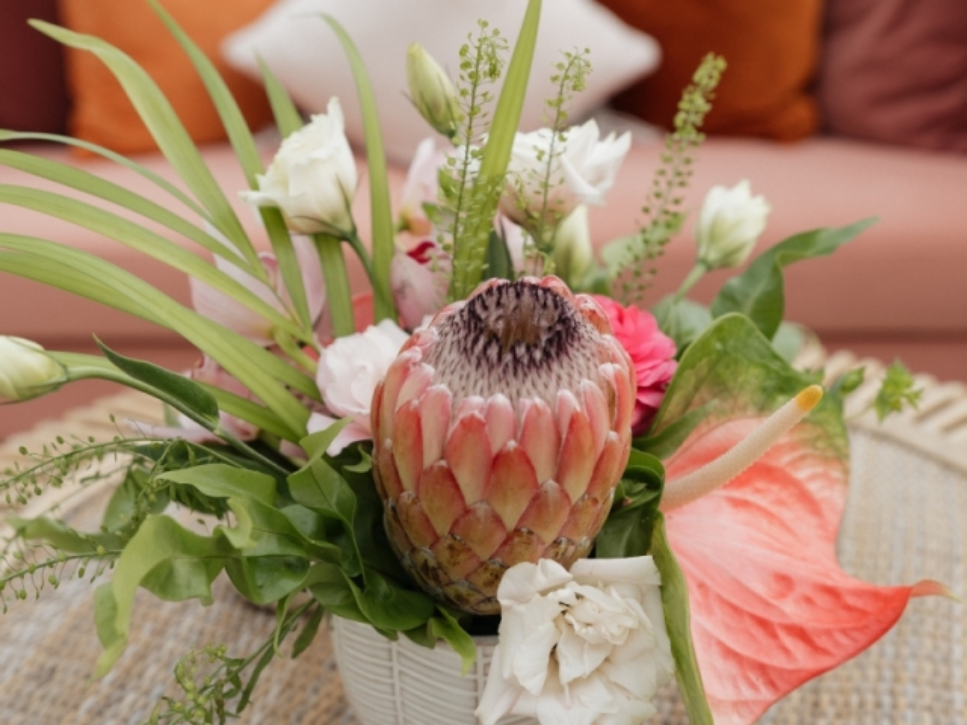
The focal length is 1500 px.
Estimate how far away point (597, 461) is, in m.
0.52
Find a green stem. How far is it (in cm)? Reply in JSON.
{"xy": [177, 407], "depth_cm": 53.3}
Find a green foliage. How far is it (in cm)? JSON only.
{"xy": [668, 183], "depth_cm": 61.9}
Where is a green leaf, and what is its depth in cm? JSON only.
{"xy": [375, 175], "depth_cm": 64.5}
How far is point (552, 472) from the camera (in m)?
0.52
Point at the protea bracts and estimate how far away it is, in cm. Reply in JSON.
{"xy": [502, 437], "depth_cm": 51.0}
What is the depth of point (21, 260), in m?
0.54
